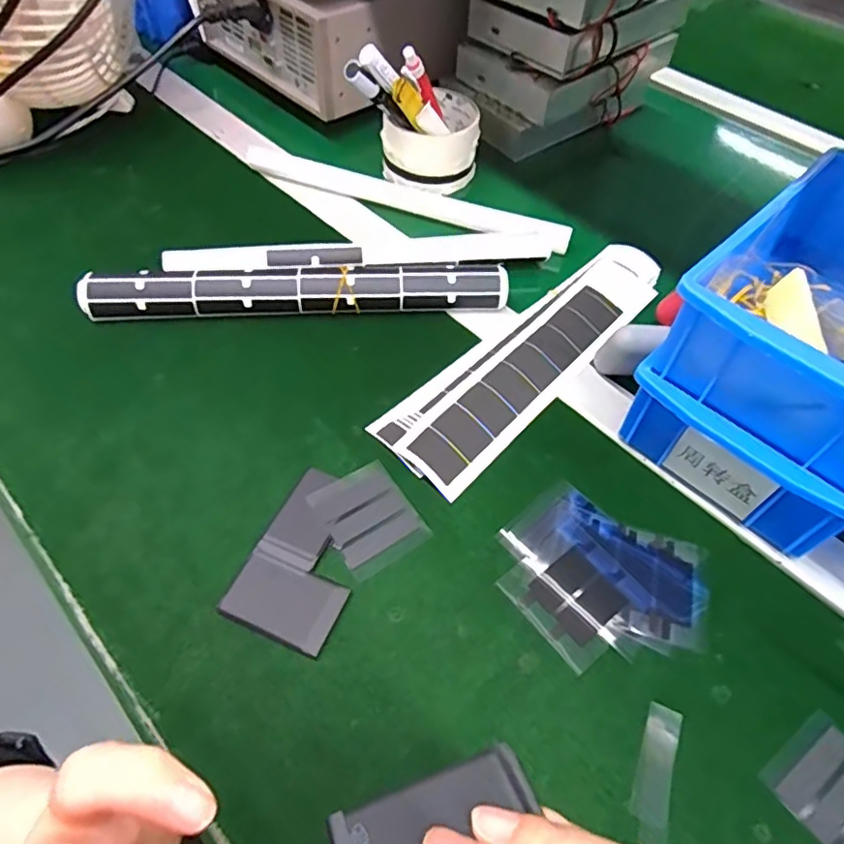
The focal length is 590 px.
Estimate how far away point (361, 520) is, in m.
0.341
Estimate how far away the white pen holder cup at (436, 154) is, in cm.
53.4
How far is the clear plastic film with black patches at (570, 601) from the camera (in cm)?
32.1
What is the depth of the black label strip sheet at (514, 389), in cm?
42.1
